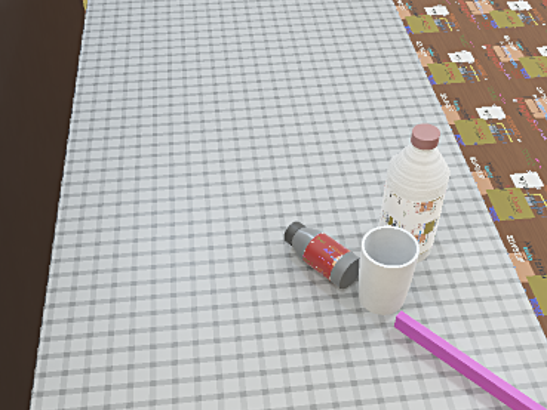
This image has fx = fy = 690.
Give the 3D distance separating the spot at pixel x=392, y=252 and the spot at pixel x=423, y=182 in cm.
9.0 cm
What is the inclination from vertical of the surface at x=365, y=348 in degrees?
90°
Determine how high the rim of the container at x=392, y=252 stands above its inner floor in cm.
8.3 cm
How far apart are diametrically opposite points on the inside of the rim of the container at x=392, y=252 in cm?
5.7 cm
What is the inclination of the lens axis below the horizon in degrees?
44°
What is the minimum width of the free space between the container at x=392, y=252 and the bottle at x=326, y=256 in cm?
0.7 cm
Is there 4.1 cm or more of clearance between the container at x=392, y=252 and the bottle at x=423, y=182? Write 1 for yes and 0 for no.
0
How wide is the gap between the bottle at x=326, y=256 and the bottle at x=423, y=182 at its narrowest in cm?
4.4 cm
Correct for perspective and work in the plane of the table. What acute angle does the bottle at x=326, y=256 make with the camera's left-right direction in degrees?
45°
